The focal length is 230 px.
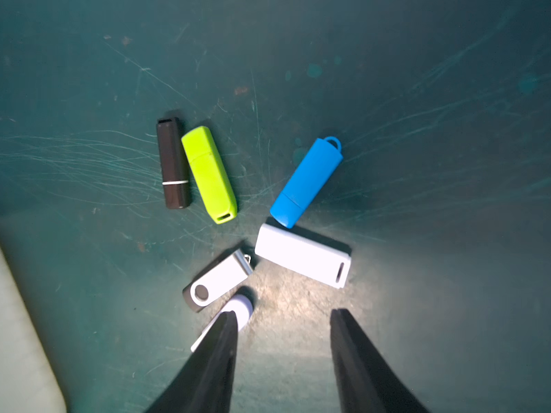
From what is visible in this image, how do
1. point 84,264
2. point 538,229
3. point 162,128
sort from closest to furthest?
point 538,229
point 162,128
point 84,264

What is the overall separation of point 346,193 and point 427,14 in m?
0.09

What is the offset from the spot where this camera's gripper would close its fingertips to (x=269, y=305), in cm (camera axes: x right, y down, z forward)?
(-0.5, 1.6, 6.4)

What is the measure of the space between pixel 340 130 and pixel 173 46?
124mm

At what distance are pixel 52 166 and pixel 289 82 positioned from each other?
0.21 meters

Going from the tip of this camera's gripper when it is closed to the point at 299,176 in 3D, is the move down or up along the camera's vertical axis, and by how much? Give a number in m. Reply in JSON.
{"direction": "up", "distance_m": 0.064}

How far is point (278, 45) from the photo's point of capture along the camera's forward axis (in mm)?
134

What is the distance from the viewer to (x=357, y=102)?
4.99 inches

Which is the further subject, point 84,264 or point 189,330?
point 84,264

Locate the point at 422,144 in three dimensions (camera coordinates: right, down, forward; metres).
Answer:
(0.078, -0.031, 0.121)

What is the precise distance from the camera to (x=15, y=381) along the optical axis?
209mm

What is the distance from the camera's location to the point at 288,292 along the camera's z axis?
0.15 metres

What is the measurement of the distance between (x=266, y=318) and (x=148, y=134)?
0.488 feet

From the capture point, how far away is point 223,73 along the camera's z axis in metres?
0.15

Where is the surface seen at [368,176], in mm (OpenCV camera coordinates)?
(53, -16, 131)

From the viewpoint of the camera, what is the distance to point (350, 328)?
81mm

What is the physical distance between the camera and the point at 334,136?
133 millimetres

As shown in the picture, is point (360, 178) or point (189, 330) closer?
point (360, 178)

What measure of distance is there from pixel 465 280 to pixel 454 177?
52mm

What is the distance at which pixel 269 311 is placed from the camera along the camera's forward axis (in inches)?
6.35

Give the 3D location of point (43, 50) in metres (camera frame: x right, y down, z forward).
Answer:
(-0.190, -0.119, 0.186)

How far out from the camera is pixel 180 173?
0.16 metres

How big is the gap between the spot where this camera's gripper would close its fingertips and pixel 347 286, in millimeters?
63

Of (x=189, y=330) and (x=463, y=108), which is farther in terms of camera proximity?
(x=189, y=330)

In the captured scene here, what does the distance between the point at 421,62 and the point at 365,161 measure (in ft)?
0.17

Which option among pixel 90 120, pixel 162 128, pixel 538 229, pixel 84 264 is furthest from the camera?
pixel 84 264

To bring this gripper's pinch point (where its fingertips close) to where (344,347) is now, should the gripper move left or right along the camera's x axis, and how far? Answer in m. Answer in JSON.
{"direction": "right", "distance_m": 0.022}
